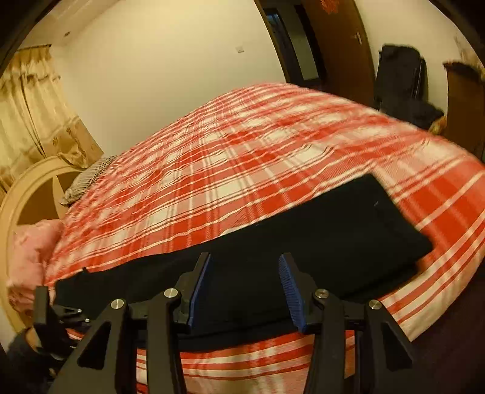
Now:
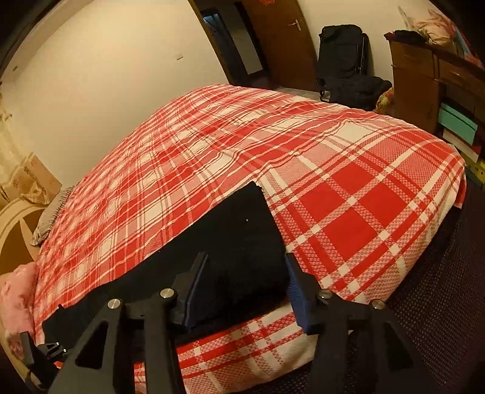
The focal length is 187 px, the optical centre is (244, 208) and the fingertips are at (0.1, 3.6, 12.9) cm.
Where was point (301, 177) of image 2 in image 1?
[406, 178]
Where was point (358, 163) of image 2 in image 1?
[446, 176]
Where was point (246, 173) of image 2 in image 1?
[348, 166]
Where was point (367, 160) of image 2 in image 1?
[452, 175]
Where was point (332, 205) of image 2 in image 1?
[435, 204]
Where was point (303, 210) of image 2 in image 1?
[415, 204]
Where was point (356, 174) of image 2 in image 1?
[447, 185]
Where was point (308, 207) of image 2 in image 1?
[418, 203]
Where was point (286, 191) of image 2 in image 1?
[397, 187]
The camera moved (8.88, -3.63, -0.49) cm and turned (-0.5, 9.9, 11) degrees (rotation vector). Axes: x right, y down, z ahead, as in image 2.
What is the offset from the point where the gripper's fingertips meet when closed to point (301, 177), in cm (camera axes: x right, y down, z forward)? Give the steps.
Same point in image 1: (406, 178)
Lens distortion: too large to triangulate
Depth by eye ≈ 18.5 cm
Right of the camera ≈ 5.9 cm
Down from the camera ≈ -3.2 cm
Offset = (right, down, depth) − fingertips = (5.9, -3.2, 18.5) − (0.1, 3.6, 12.9) = (5.8, -6.8, 5.6) cm
Would the fingertips close on that exact spot? no
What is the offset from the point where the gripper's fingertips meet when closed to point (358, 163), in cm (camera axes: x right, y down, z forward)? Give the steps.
Same point in image 1: (446, 176)
Lens distortion: too large to triangulate
Depth by eye ≈ 15.6 cm
Right of the camera ≈ 11.2 cm
Down from the camera ≈ -4.5 cm
Offset = (right, down, depth) − fingertips = (11.2, -4.5, 15.6) − (0.1, 3.6, 12.9) = (11.1, -8.1, 2.7) cm
Would the fingertips close on that exact spot? no
